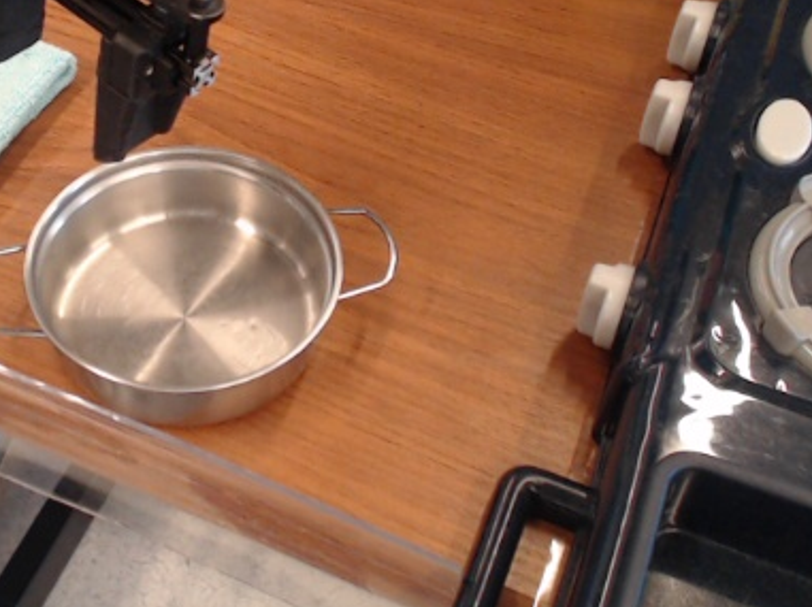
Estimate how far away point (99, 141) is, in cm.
36.8
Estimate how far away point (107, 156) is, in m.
0.37
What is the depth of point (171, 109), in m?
0.38
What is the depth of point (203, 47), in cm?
34.1
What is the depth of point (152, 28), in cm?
34.0
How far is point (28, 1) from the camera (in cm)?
39.7
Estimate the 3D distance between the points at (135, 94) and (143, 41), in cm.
1.6
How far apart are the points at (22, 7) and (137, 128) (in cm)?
5.8
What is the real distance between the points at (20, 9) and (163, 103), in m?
0.06
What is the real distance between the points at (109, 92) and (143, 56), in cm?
2.0
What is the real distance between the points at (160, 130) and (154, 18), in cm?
5.3
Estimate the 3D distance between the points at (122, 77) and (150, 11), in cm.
1.9
